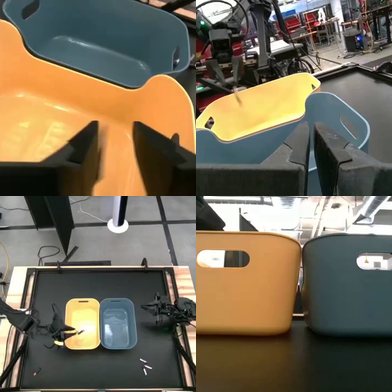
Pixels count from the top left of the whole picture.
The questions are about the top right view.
How far off is the battery at (238, 98) from whoever took this picture? 51.8 cm.
On which side, left or right, of the fingers is the battery at (238, 98)? Left.
